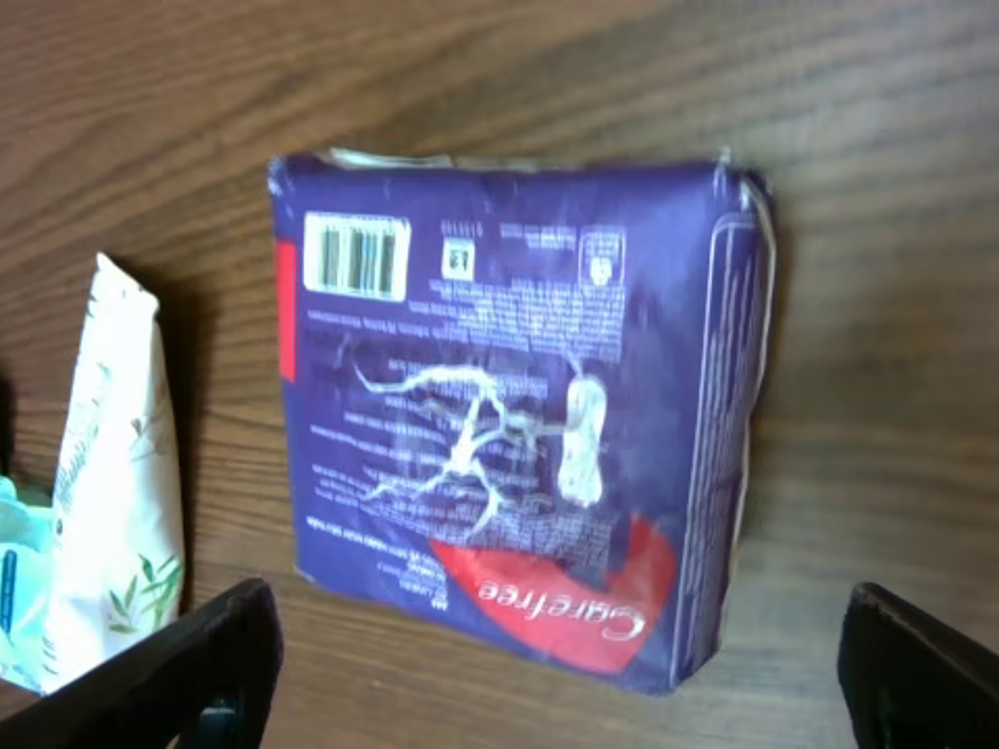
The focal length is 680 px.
- end effector advance needed to reach the purple packet located at (527, 304): 0.074 m.
- the pale teal plastic packet located at (1, 527) axial distance ahead of gripper: 0.181 m.
- wrist-cam TCP alignment to the purple packet located at (527, 304): Left: 0.007 m, then up: 0.021 m.
- the pale teal plastic packet located at (1, 527) lateral displacement from the jaws: Left: 0.261 m.
